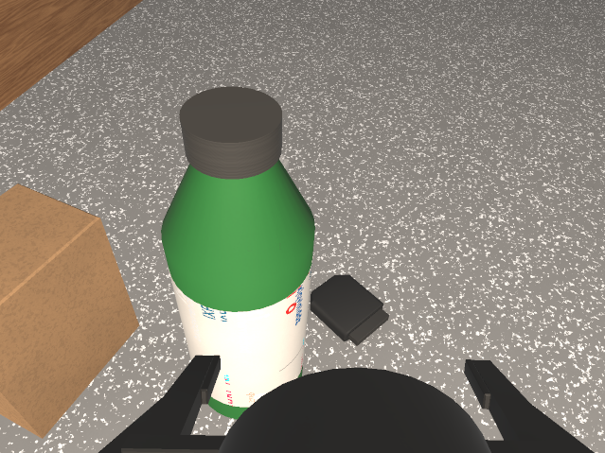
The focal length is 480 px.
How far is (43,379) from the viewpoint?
0.694ft

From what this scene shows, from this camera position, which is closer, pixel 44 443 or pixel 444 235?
pixel 44 443

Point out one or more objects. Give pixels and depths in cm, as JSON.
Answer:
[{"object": "box", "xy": [23, 305], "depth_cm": 18.6}, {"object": "bottle", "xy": [240, 246], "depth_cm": 15.3}, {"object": "plug", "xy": [347, 308], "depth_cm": 27.1}]

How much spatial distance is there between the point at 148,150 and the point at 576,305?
1.049ft

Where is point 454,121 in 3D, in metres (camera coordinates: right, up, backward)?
(0.137, 0.094, -0.428)

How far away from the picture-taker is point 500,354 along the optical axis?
265 millimetres

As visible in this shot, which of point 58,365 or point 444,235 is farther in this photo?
point 444,235

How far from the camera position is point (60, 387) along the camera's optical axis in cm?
22.4

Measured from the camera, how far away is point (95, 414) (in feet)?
0.770

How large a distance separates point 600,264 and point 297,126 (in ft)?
0.822

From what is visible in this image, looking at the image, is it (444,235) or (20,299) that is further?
(444,235)

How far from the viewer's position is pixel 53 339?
208 millimetres

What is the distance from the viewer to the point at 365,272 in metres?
0.302

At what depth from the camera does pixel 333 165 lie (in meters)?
0.377

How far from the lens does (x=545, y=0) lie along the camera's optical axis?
649 millimetres

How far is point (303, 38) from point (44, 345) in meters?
0.428

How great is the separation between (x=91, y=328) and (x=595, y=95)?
494mm

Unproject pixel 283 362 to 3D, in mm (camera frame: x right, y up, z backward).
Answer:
(-8, -58, -207)
